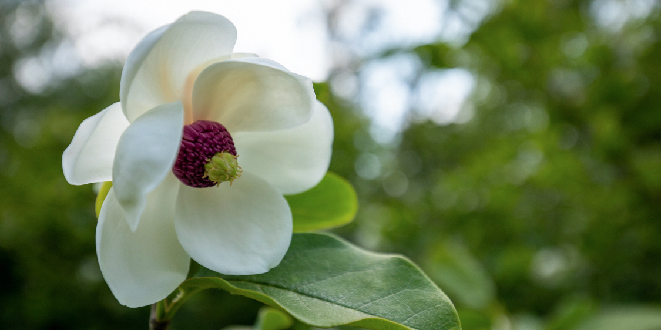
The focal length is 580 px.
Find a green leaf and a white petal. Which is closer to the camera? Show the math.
Green leaf: at (460, 275), depth ≈ 42.7 cm
White petal: at (141, 249), depth ≈ 17.7 cm
Compare the depths: 17.7 < 42.7
Answer: white petal
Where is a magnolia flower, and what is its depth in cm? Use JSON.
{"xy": [199, 158], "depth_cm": 19.2}
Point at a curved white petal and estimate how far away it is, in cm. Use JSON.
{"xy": [146, 156], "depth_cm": 15.5}
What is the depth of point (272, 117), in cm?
20.1
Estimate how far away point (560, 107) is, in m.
0.549
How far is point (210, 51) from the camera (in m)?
0.187
